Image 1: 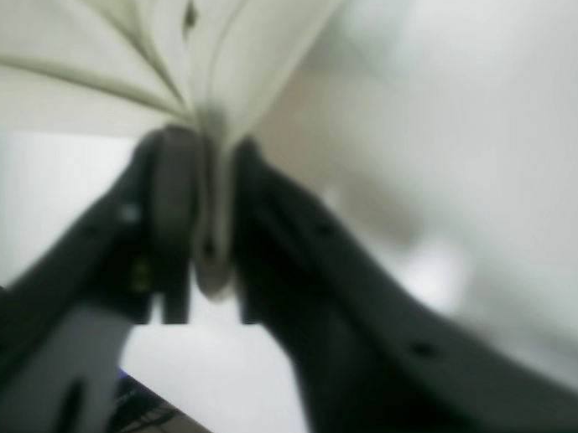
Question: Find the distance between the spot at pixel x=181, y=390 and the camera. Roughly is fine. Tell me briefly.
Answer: It's 21 cm away.

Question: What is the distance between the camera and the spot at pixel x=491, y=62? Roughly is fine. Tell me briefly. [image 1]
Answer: The depth is 14 cm.

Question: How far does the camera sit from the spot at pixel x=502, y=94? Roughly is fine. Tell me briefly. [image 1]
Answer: It's 14 cm away.

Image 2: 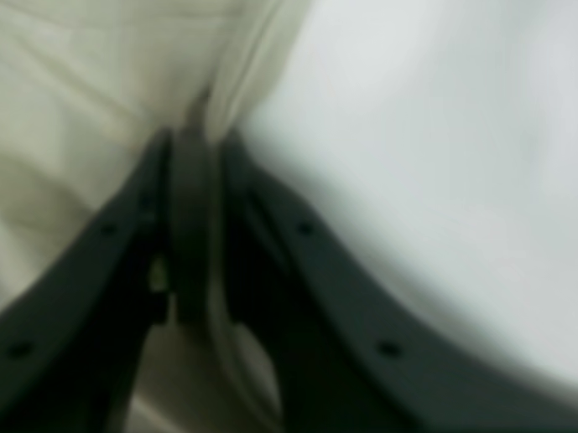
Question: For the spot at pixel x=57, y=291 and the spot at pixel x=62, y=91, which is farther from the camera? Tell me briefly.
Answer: The spot at pixel x=62, y=91, it's more distant.

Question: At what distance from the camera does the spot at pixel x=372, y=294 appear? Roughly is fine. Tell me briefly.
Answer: 7 cm or so.

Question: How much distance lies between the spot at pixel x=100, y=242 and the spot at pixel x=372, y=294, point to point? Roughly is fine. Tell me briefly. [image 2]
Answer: Approximately 5 cm.

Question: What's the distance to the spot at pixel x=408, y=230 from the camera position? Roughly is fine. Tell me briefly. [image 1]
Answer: The depth is 16 cm.

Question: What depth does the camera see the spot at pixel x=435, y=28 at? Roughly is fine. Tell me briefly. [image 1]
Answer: Its depth is about 15 cm.

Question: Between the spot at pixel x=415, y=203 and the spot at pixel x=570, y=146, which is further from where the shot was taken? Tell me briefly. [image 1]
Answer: Farther: the spot at pixel x=415, y=203

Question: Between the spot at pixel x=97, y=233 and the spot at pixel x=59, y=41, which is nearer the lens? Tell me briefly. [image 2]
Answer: Looks like the spot at pixel x=97, y=233.

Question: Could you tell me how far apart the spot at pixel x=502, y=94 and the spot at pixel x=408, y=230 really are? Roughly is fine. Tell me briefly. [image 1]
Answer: approx 5 cm

